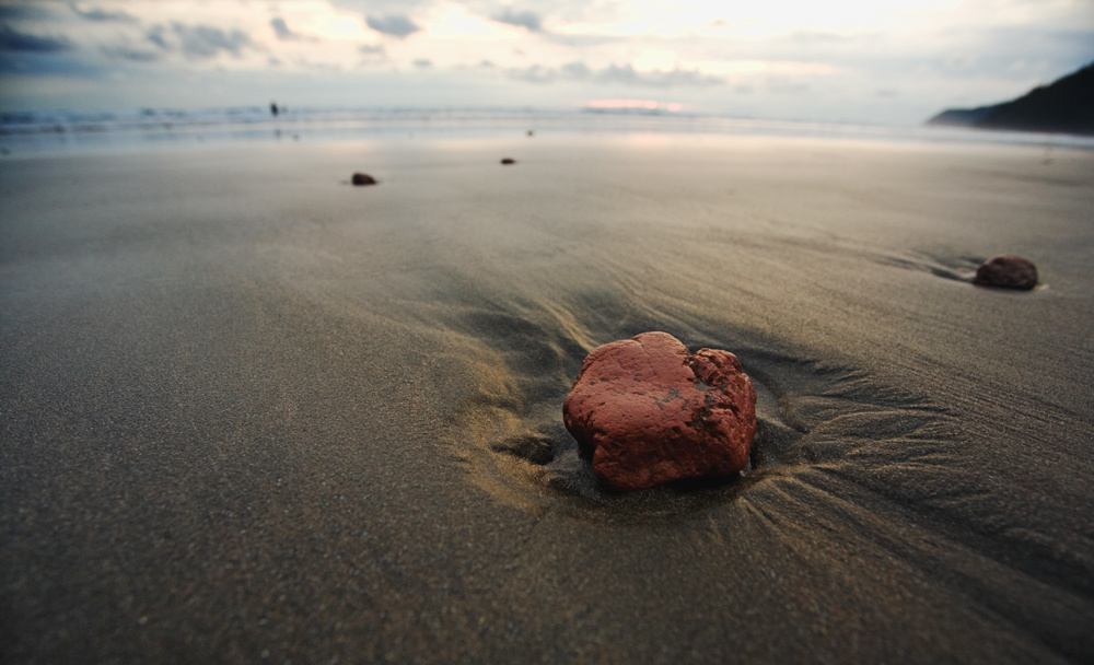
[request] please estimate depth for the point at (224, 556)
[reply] about 36.4cm
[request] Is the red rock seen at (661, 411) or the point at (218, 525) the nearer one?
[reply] the point at (218, 525)
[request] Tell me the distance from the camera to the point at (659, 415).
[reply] about 44.6cm
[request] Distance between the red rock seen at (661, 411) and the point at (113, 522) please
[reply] about 38.2cm
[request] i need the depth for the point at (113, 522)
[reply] about 38.2cm
